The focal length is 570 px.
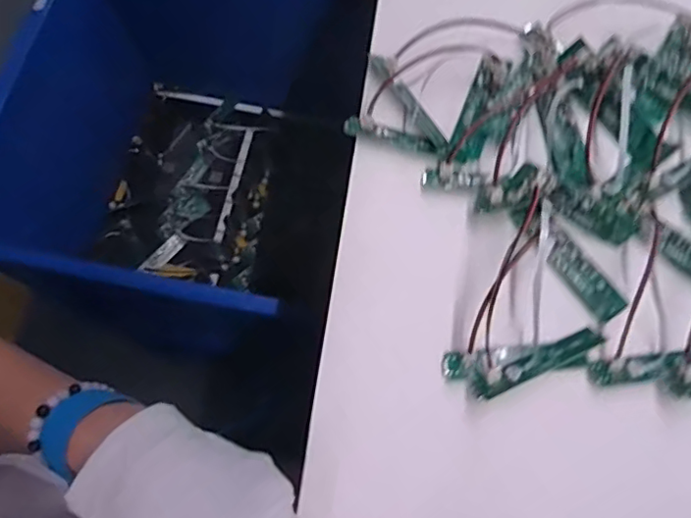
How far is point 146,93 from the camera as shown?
2.988 feet

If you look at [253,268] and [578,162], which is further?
[253,268]

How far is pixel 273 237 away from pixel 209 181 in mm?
140

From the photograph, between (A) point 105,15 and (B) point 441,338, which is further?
(A) point 105,15

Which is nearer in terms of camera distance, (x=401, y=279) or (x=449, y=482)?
(x=449, y=482)

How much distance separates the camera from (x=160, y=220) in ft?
2.77

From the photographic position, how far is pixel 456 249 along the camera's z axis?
0.37m

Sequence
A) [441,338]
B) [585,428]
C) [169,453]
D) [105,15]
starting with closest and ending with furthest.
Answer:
[169,453] < [585,428] < [441,338] < [105,15]

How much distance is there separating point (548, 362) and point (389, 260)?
11.7cm

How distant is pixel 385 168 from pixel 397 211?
30 millimetres

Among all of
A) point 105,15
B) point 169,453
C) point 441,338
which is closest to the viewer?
point 169,453

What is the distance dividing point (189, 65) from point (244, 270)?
35.7 cm

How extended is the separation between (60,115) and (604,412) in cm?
86.2

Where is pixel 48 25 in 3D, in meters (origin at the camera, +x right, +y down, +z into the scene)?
(-0.410, -0.322, 0.781)

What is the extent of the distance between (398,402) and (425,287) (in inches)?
2.98

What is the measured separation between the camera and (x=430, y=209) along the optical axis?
37.2cm

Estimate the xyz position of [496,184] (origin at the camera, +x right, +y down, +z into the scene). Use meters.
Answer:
(0.094, -0.046, 0.353)

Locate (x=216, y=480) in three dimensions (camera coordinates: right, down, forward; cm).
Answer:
(-5.8, 9.9, 25.2)

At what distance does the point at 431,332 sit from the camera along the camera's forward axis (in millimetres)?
366

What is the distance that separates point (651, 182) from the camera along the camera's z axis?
0.37 m

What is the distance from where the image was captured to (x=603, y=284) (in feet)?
1.13

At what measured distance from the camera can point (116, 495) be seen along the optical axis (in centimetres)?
24.5

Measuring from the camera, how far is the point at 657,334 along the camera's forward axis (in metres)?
0.33
